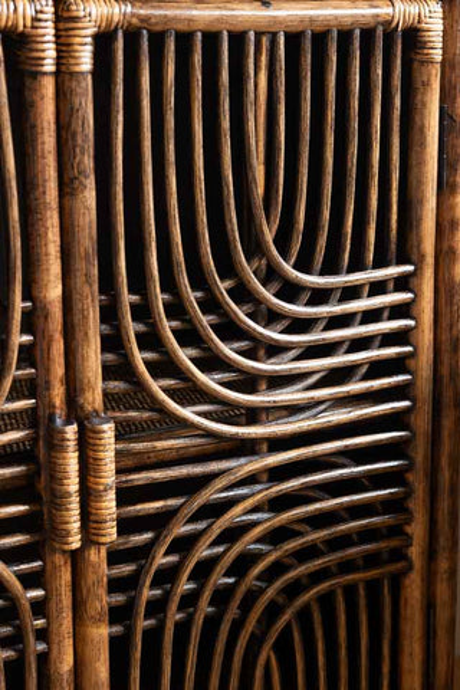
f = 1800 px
the wrapped rattan joint seen at 63,485 length: 12 cm
